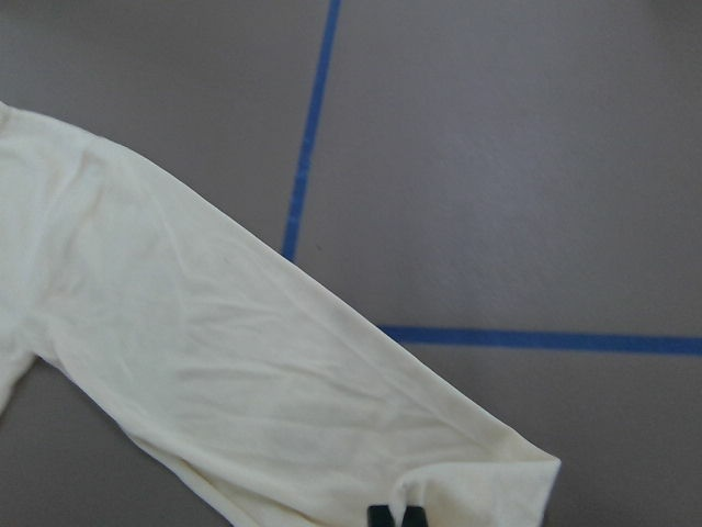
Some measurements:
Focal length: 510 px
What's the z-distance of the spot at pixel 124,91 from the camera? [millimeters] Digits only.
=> 478
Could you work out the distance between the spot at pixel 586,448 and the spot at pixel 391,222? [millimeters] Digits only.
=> 180
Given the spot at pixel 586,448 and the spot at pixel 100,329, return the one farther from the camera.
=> spot at pixel 100,329
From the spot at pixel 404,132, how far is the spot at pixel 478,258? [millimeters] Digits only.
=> 120
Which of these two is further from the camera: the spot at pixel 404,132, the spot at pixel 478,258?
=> spot at pixel 404,132
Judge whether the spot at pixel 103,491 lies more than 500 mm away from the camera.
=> No
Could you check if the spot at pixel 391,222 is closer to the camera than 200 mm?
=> No
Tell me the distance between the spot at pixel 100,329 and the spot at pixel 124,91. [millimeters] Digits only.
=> 244
